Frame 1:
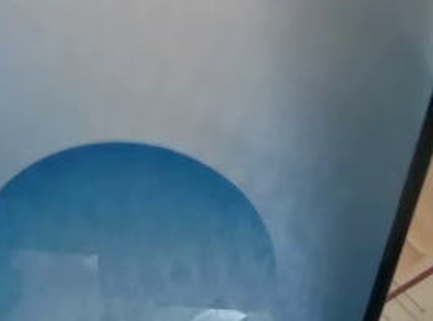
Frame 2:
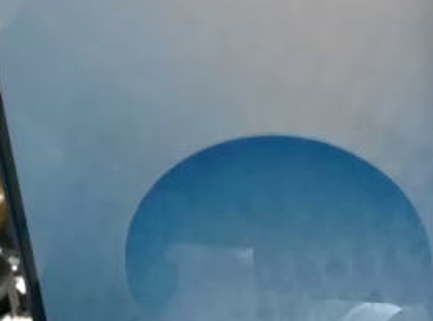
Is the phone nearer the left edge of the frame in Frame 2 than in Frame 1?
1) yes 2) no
2)

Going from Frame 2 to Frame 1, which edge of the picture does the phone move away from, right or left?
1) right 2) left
1)

